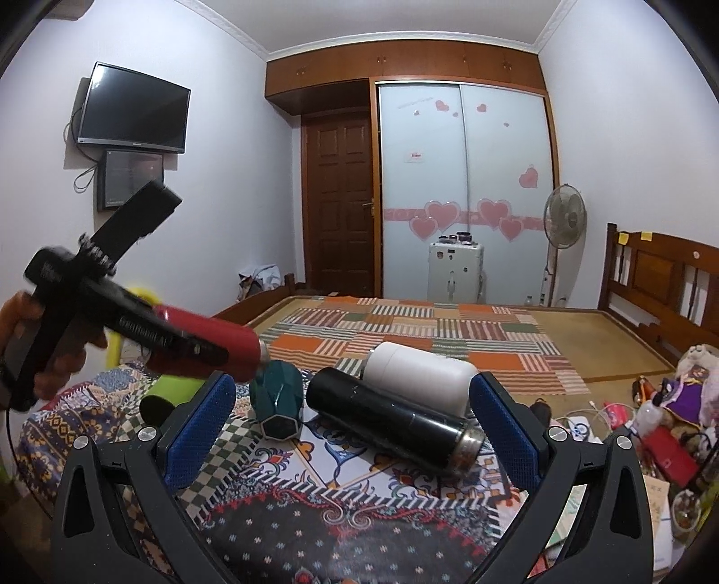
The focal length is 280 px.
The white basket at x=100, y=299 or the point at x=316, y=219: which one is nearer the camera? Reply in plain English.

I can't find the white basket in this picture.

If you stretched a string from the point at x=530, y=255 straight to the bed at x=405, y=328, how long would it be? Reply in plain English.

Roughly 155.6 cm.

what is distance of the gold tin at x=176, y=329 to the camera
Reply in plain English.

I don't see any gold tin in this image.

